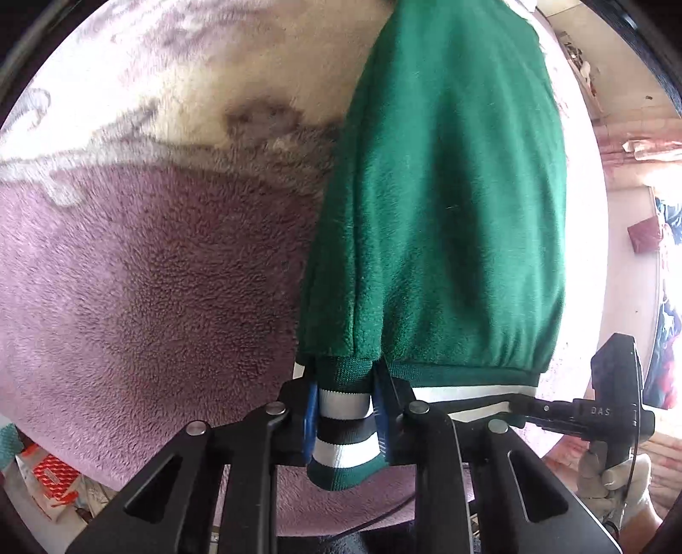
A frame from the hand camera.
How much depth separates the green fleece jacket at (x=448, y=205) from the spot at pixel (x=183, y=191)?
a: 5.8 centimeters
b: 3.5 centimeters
b
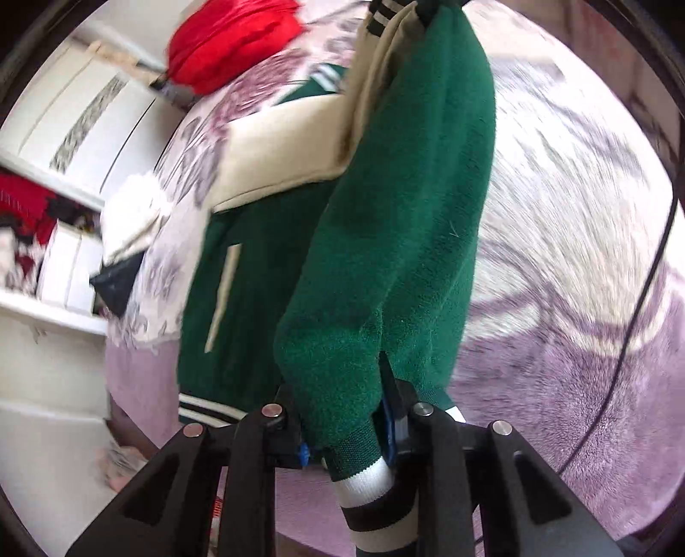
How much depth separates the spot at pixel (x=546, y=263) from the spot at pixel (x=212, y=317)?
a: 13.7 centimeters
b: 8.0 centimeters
a
